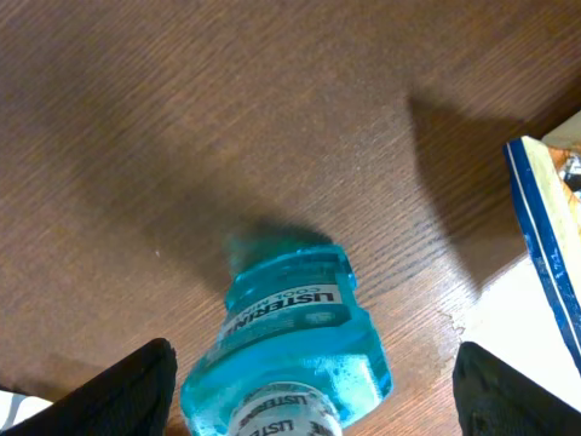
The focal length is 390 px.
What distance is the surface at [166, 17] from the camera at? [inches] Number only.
9.3
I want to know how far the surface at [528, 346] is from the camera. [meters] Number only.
0.260
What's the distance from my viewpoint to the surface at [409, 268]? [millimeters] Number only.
254
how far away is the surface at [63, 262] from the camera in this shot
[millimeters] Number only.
260
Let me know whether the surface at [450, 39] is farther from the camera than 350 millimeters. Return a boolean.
false
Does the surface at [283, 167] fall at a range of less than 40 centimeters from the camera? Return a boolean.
true
